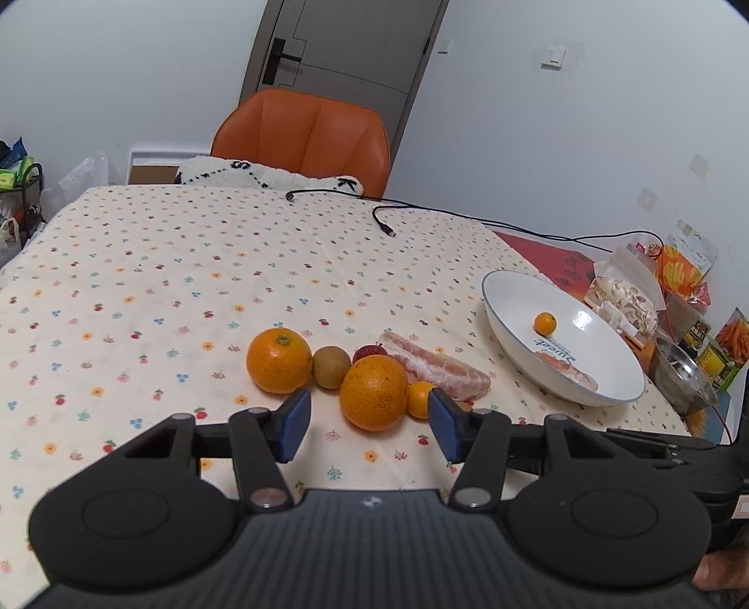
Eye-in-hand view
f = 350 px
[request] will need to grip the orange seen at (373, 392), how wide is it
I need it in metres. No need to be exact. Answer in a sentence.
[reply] The span of the orange seen at (373, 392) from edge to edge is 0.04 metres.
